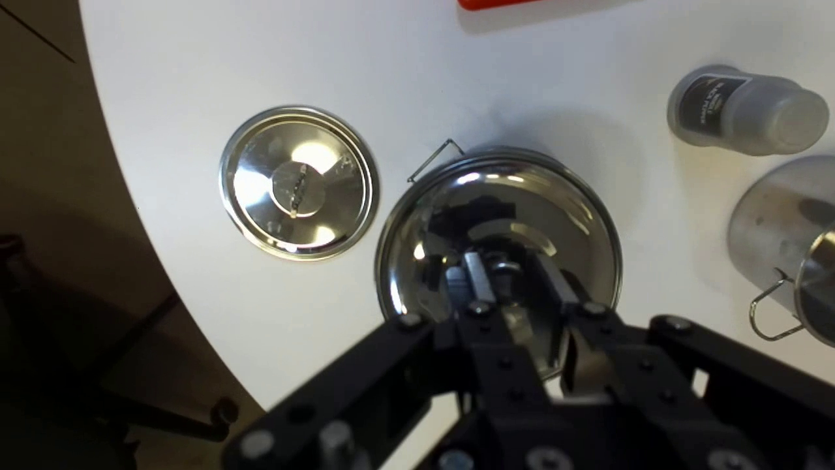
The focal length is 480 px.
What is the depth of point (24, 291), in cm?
127.4
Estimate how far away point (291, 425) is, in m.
0.088
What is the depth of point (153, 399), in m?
1.424
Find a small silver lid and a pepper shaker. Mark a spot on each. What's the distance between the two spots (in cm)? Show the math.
Small silver lid: pixel (299, 187), depth ~ 30.6 cm
Pepper shaker: pixel (749, 111), depth ~ 21.9 cm
Gap across the image ~ 22.9 cm
Depth gap = 30.6 - 21.9 = 8.7 cm
Straight-line distance = sqrt(gap across the image**2 + depth gap**2) = sqrt(22.9**2 + 8.7**2) = 24.5 cm
